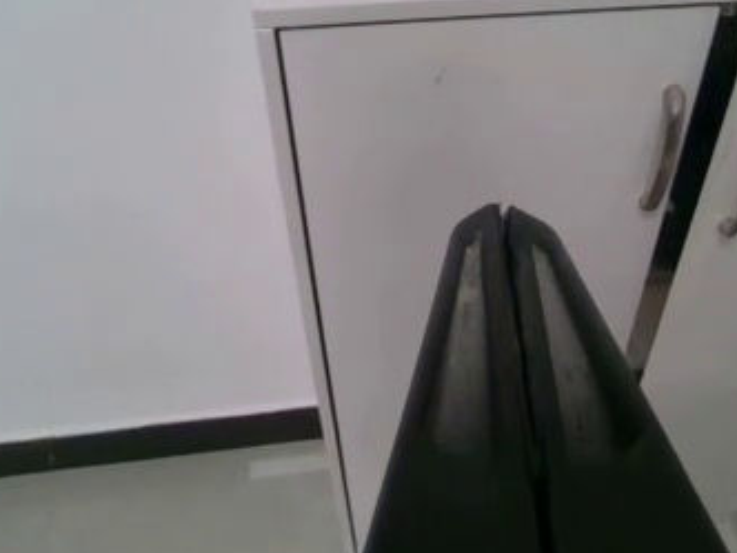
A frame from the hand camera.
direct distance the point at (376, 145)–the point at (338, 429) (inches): 10.8
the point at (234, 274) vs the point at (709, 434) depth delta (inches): 6.5
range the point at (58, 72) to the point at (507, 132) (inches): 18.5
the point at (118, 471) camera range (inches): 43.1
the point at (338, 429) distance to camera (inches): 24.0
